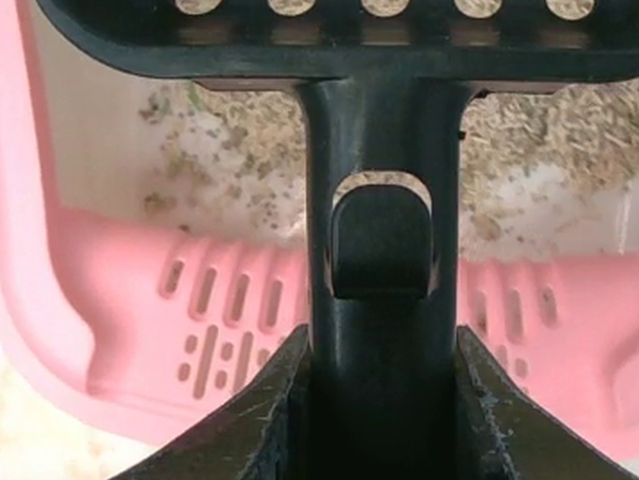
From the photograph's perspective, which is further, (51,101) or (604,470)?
(51,101)

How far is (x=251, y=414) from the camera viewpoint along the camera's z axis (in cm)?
10.2

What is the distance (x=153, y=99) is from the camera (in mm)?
363

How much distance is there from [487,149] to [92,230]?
0.171 meters

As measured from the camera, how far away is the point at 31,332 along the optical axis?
275 millimetres

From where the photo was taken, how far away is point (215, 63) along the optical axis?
0.351 feet

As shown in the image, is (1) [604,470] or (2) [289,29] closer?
(1) [604,470]

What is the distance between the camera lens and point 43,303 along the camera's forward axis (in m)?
0.271

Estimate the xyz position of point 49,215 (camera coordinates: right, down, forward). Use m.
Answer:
(-0.088, -0.008, 0.266)

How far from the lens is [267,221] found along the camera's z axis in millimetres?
359

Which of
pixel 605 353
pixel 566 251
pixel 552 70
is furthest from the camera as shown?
pixel 566 251

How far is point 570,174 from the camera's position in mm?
340

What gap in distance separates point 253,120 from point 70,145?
104 mm

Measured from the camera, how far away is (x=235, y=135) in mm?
359

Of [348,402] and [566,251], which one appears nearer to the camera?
[348,402]

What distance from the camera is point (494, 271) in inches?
10.51

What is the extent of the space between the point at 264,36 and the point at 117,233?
0.178 metres

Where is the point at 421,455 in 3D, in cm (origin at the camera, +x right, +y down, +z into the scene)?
(1.6, 3.3, 11.6)

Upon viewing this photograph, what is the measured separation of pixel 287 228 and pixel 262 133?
4.4 cm

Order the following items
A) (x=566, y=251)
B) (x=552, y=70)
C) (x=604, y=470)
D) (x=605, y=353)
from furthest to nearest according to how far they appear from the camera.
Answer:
(x=566, y=251)
(x=605, y=353)
(x=552, y=70)
(x=604, y=470)

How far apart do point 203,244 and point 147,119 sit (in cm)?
10.8

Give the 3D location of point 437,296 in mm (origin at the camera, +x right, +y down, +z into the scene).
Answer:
(18, 8, 115)
